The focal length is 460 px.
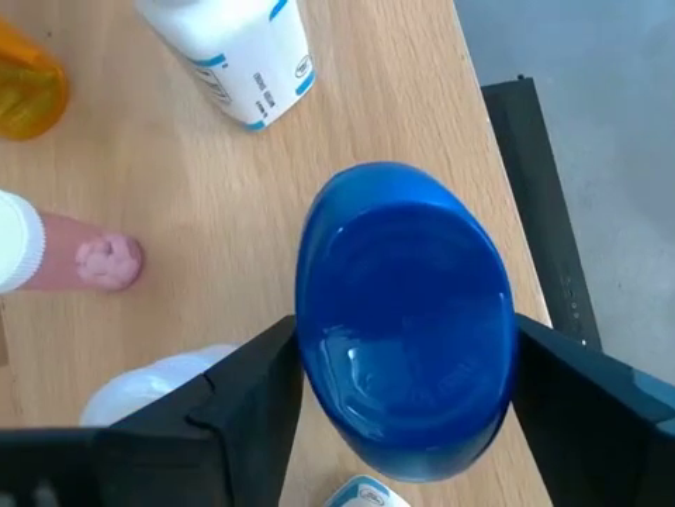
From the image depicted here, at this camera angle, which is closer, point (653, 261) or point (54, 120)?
point (54, 120)

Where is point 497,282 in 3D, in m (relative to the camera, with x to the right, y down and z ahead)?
(0.029, 0.005, 0.081)

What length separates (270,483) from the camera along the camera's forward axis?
0.08m

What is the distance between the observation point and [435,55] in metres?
0.17

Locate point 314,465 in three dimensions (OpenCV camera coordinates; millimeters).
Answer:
(-8, 74, 159)

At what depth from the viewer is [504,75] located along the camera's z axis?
119.3 cm

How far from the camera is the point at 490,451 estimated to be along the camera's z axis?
0.15m

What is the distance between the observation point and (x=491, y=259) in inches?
3.20

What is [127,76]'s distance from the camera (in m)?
0.18

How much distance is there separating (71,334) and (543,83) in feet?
4.26

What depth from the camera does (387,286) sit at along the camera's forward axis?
0.08 meters

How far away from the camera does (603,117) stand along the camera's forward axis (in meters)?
1.16

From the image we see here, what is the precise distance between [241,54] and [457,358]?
9.8 centimetres

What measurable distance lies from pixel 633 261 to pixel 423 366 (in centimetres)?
128.1

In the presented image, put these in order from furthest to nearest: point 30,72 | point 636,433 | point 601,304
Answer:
point 601,304, point 30,72, point 636,433

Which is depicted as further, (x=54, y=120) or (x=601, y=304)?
(x=601, y=304)

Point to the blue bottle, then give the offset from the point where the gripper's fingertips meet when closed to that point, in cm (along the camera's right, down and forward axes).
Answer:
(402, 335), offset (-0.6, -0.4, -2.7)

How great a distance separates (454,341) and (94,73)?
174mm
